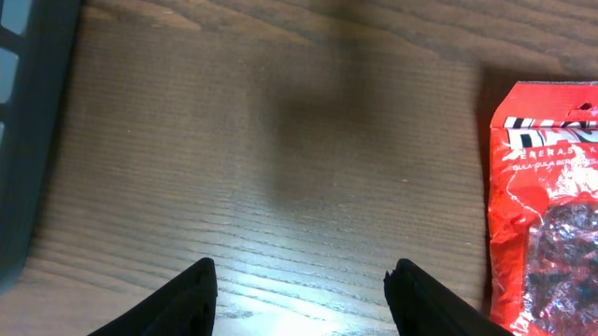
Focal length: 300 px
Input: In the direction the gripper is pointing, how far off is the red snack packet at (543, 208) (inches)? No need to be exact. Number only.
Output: 3
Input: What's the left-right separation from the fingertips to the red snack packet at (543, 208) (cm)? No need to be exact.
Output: 14 to the right
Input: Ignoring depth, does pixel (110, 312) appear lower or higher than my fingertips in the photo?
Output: lower
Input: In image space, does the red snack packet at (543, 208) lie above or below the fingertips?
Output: above
